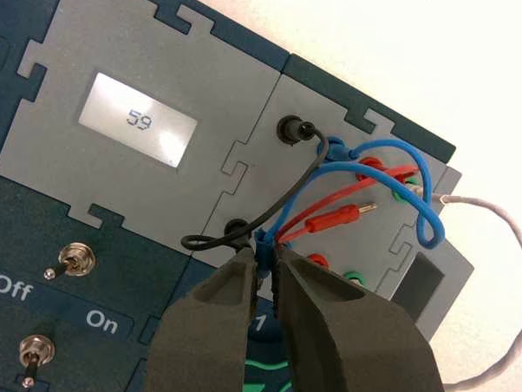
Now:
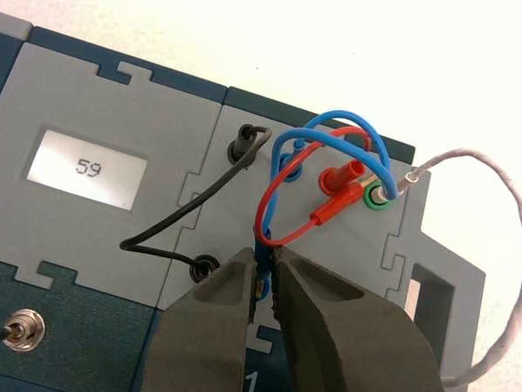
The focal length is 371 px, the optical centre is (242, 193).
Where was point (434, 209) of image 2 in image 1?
hidden
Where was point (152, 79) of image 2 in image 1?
[212, 32]
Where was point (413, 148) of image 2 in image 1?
[453, 148]
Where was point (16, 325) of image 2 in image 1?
[72, 258]
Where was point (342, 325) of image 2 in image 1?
on the gripper
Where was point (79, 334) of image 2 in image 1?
[123, 268]
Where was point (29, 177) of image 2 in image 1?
[81, 121]
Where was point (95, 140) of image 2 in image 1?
[148, 92]
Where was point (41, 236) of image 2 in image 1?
[92, 181]
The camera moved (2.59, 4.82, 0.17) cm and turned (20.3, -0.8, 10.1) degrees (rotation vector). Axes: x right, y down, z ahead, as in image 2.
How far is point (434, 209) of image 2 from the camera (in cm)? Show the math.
Same point in image 1: hidden, so can't triangulate
Depth by eye ≈ 26.4 cm
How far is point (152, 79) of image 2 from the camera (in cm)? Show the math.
Same point in image 1: (212, 32)
Lens distortion: small
With the camera's turn undone = (212, 32) rotated by (-20.3, 0.8, -10.1) degrees = (205, 179)
Shift in y = 179 − 79 = 100 px
Pixels from centre = 179 − 193 = -14 px
Depth = (focal length × move down − pixels from centre × move ahead) ÷ shift = (371 × 4.82 − (-14) × 0.17) ÷ 100 = (1788.22 − (-2.38)) ÷ 100 = 1790.6 ÷ 100 = 17.9 cm
